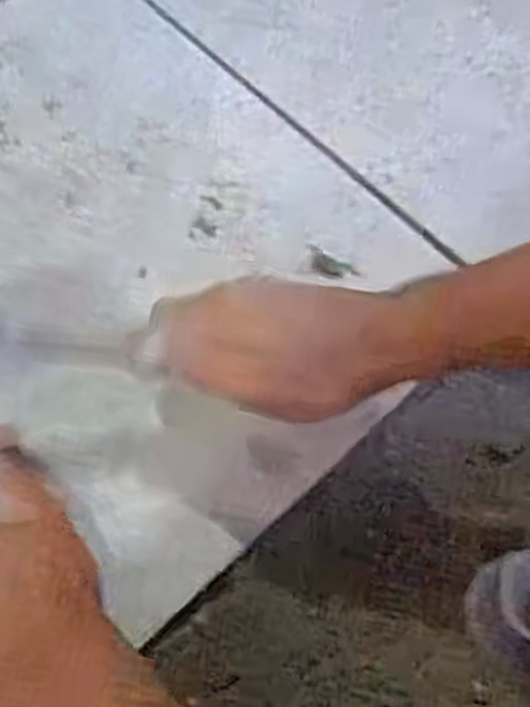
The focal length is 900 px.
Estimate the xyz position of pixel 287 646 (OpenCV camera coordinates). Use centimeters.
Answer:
(1.2, 17.4, 54.0)

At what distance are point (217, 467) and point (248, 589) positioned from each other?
7.6cm

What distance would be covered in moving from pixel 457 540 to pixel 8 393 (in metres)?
0.297

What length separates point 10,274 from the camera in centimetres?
55.8

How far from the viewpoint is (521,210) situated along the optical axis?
60.3 centimetres

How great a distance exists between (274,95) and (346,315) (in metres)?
0.260

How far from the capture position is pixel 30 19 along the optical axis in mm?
629

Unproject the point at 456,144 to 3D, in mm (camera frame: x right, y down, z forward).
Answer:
(124, -138, 616)

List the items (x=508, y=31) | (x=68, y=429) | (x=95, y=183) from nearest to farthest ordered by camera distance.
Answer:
(x=68, y=429) → (x=95, y=183) → (x=508, y=31)

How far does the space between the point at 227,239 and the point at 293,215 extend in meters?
0.045

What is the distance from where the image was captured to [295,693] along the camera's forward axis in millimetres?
529

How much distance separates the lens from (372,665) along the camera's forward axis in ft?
1.810

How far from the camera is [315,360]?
1.381ft

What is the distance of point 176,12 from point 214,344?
321mm

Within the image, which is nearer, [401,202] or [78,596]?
[78,596]

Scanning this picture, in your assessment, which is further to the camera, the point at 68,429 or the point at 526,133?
the point at 526,133

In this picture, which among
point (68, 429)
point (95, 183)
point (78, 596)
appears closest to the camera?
point (78, 596)

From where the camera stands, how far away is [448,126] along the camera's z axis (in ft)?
2.039

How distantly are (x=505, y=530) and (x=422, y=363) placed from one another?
21.7 centimetres

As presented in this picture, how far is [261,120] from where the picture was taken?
0.615 m

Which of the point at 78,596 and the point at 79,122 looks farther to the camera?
the point at 79,122

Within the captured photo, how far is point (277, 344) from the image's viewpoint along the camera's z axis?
0.422 meters

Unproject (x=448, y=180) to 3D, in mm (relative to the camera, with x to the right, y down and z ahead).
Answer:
(117, -112, 607)
